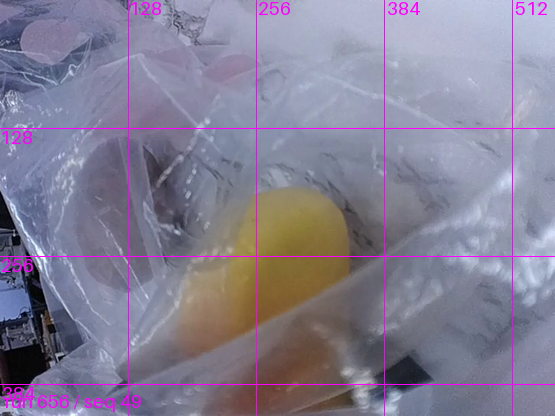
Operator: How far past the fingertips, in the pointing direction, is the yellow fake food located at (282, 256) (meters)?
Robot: To be level with the yellow fake food located at (282, 256), the gripper must still advance 0.006 m.
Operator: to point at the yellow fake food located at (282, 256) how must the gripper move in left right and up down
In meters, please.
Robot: The end effector points straight at the yellow fake food located at (282, 256) after shifting 0.002 m to the right and 0.039 m up.
